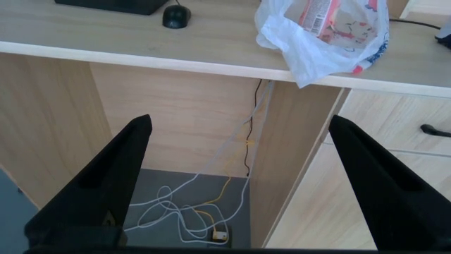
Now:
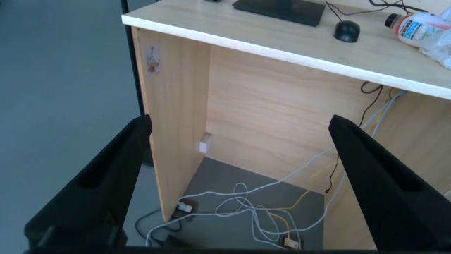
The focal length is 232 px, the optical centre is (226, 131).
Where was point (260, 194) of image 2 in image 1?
[185, 193]
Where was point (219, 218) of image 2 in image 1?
[142, 229]
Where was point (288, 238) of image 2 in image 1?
[215, 230]
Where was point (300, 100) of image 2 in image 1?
[195, 92]
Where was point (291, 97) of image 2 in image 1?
[185, 90]
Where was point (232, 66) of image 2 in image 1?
[115, 68]
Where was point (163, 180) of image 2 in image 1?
hidden
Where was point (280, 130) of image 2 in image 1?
[187, 126]
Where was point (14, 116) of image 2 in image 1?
out of view
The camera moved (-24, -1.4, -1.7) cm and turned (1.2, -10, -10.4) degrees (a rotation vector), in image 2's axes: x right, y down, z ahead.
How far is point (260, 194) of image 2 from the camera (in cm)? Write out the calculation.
Same point in image 1: (185, 193)
Lens distortion: small
Without the rotation = (185, 193) rotated by (-1.2, 10, 10.4) degrees = (215, 192)
Parallax in x = 215 - 260 = -45 px
Pixels from centre = 215 - 226 = -11 px
Depth = (focal length * move right - pixels from centre * move ahead) / parallax = (232 * (-24) - (-11) * (-1.7)) / (-45) = (-5568 - 18.7) / (-45) = -5586.7 / (-45) = 124.1 cm
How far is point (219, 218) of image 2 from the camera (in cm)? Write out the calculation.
Same point in image 1: (142, 229)
Lens distortion: small
Without the rotation = (142, 229) rotated by (-1.2, 10, 10.4) degrees = (169, 217)
Parallax in x = 169 - 219 = -50 px
Pixels from centre = 169 - 226 = -57 px
Depth = (focal length * move right - pixels from centre * move ahead) / parallax = (232 * (-24) - (-57) * (-1.7)) / (-50) = (-5568 - 96.9) / (-50) = -5664.9 / (-50) = 113.3 cm
